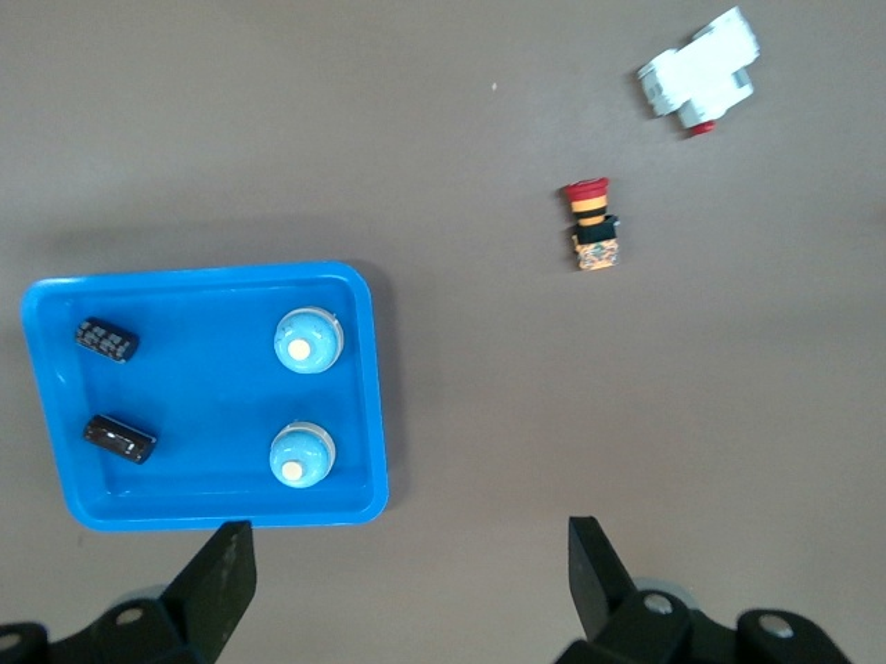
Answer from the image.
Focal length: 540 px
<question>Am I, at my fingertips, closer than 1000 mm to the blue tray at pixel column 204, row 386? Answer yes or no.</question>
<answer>yes</answer>
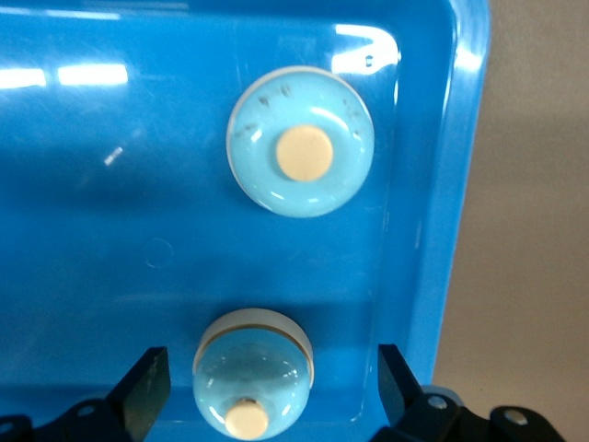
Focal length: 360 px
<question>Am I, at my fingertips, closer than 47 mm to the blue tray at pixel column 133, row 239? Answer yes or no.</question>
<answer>no</answer>
